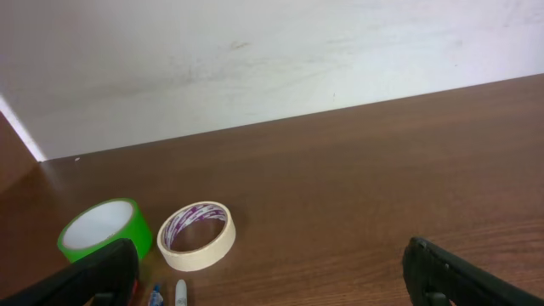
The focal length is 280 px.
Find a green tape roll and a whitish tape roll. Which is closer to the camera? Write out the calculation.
Green tape roll: pixel (112, 221), depth ≈ 36.0 cm
Whitish tape roll: pixel (191, 260), depth ≈ 29.7 cm
Comparison: 29.7 < 36.0
Answer: whitish tape roll
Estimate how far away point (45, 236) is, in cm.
40.4
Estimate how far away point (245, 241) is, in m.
0.328
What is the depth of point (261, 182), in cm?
42.9
